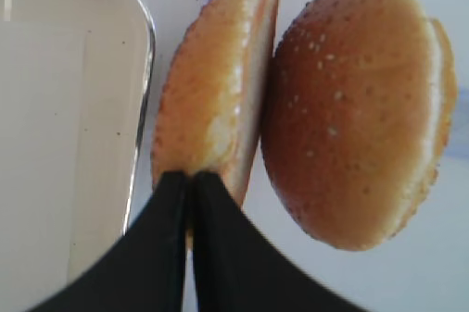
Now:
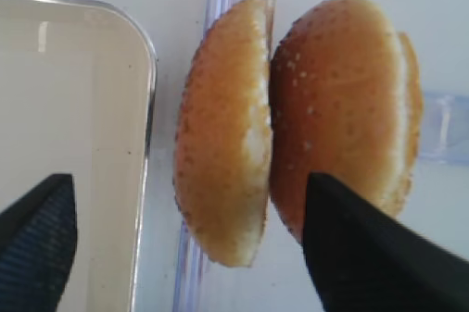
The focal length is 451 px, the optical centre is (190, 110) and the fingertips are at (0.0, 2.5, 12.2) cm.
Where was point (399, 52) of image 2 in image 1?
[434, 38]
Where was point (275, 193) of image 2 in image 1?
[285, 179]
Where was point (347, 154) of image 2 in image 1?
[377, 141]
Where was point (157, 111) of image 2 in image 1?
[151, 92]
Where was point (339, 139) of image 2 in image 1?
[370, 126]
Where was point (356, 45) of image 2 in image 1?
[391, 29]
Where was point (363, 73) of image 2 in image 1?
[399, 58]
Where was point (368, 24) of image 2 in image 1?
[403, 7]
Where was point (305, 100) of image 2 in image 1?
[332, 84]
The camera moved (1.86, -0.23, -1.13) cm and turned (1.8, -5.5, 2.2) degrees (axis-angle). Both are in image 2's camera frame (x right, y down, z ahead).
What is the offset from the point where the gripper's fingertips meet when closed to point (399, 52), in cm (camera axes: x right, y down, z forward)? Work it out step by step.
Match in image 1: (434, 38)
Lens distortion: small
Without the rotation = (434, 38) rotated by (-1.8, 5.5, -2.2) degrees = (489, 38)
Parallax in x = 489 - 399 = 90 px
Pixels from centre = 489 - 190 = 299 px
Depth = (focal length × move right - pixels from centre × move ahead) / parallax = (451 × 1.86 - 299 × (-1.13)) / 90 = (838.86 - (-337.87)) / 90 = 1176.73 / 90 = 13.1 cm
Right of the camera = (x - centre x) × depth / focal length = (399 - 190) × 13.1 / 451 = 6.1 cm
Down from the camera = (y - centre y) × depth / focal length = (52 - 110) × 13.1 / 451 = -1.7 cm
Offset = (right, down, depth) - fingertips = (6.1, -1.7, 13.1) - (0.0, 2.5, 12.2) = (6.1, -4.2, 0.9) cm
Would the fingertips close on that exact spot? no
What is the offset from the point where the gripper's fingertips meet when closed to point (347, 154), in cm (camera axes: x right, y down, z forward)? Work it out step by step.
Match in image 1: (377, 141)
Lens distortion: small
Without the rotation = (377, 141) rotated by (-1.8, 5.5, -2.2) degrees = (432, 149)
Parallax in x = 432 - 347 = 85 px
Pixels from centre = 432 - 190 = 242 px
Depth = (focal length × move right - pixels from centre × move ahead) / parallax = (451 × 1.86 - 242 × (-1.13)) / 85 = (838.86 - (-273.46)) / 85 = 1112.32 / 85 = 13.1 cm
Right of the camera = (x - centre x) × depth / focal length = (347 - 190) × 13.1 / 451 = 4.6 cm
Down from the camera = (y - centre y) × depth / focal length = (154 - 110) × 13.1 / 451 = 1.3 cm
Offset = (right, down, depth) - fingertips = (4.6, 1.3, 13.1) - (0.0, 2.5, 12.2) = (4.6, -1.2, 0.9) cm
Would the fingertips close on that exact spot? maybe
